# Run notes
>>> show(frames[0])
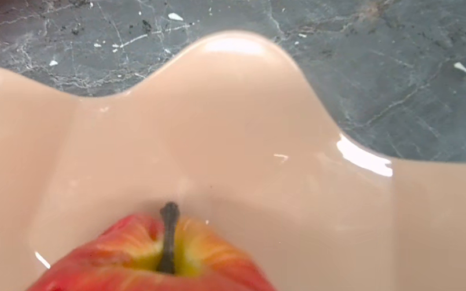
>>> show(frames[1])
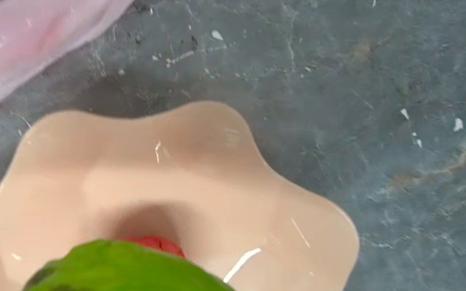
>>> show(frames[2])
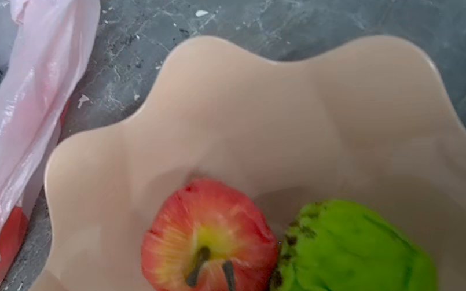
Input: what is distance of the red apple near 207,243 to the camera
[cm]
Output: 18.0
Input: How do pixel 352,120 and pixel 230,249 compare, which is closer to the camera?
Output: pixel 230,249
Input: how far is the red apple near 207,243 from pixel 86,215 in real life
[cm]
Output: 8.1
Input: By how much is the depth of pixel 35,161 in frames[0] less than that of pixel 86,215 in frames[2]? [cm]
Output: 9.2
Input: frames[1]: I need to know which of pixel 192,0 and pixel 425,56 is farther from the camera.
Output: pixel 425,56
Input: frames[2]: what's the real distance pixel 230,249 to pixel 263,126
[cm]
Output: 7.9
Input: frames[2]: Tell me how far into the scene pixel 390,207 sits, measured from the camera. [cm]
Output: 22.6
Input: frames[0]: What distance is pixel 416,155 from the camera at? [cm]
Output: 21.2
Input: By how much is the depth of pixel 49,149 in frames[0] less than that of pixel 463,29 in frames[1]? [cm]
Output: 24.7
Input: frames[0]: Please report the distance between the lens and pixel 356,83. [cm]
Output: 22.9
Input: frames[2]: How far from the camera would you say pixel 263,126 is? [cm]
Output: 23.6
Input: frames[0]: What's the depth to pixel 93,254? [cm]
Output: 8.2
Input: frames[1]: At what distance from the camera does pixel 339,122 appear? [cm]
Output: 32.7
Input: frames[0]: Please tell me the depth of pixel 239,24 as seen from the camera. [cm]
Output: 23.7
